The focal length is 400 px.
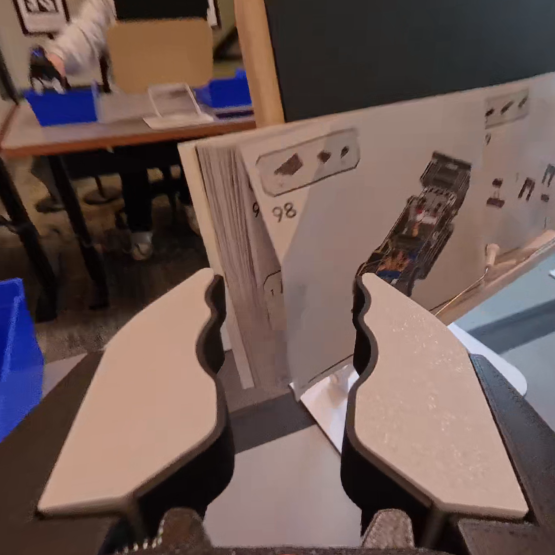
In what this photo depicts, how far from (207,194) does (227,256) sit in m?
0.028

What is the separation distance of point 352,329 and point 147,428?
0.152m

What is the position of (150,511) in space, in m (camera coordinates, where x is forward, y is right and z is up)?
(0.061, -0.020, -0.037)

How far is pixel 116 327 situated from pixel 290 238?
63.64 inches

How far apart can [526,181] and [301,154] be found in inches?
8.88

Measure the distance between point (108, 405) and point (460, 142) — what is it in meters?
0.229

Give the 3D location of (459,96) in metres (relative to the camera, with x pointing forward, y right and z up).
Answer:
(0.226, 0.101, 0.099)

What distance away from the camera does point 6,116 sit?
1.566m

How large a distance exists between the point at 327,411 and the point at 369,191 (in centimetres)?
26.2

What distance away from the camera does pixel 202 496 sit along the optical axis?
70 millimetres

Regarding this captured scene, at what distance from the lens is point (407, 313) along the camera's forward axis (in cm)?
10.4

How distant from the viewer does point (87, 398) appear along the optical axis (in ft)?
0.257

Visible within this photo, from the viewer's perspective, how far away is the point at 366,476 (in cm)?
6.7

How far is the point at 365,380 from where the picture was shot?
0.083 m

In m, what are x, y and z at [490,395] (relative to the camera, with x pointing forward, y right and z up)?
(0.078, 0.043, -0.024)

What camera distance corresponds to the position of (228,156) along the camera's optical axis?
16.5cm

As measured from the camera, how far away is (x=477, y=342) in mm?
463

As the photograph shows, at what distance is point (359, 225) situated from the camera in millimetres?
195
